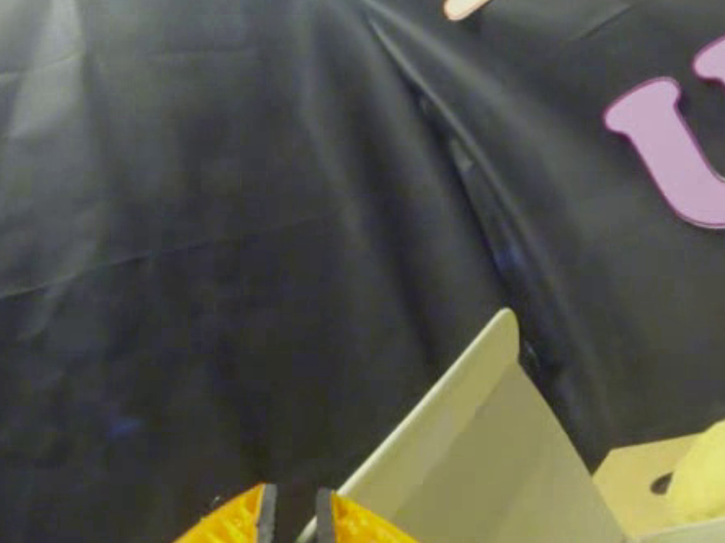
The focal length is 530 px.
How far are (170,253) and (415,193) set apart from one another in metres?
0.499

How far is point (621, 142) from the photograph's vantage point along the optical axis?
87.6cm

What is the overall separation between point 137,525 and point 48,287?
0.376m

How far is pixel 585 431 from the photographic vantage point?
990mm

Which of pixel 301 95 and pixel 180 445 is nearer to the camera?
pixel 180 445

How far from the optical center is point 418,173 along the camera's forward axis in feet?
3.435

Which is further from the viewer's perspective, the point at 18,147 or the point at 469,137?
the point at 469,137

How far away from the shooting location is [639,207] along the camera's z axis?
0.880 metres

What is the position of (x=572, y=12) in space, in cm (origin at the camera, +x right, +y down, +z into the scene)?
(41.7, -56.8, 86.1)

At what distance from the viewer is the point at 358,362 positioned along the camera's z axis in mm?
812

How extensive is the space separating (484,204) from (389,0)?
0.654m

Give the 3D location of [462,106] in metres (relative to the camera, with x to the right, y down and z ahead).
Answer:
(0.226, -0.412, 1.110)

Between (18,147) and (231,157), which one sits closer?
(18,147)

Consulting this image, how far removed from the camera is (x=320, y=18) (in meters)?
1.197

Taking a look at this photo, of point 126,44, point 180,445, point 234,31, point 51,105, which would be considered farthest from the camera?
point 234,31

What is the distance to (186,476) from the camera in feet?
1.947

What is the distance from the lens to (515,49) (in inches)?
38.71

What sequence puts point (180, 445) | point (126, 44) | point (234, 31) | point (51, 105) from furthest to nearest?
point (234, 31) > point (126, 44) > point (51, 105) > point (180, 445)

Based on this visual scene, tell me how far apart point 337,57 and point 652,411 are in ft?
3.594

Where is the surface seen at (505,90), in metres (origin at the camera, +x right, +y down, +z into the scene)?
(0.303, -0.428, 1.028)

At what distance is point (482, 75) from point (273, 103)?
1.470ft

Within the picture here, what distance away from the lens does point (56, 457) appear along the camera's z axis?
526 mm

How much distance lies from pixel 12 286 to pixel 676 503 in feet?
2.880
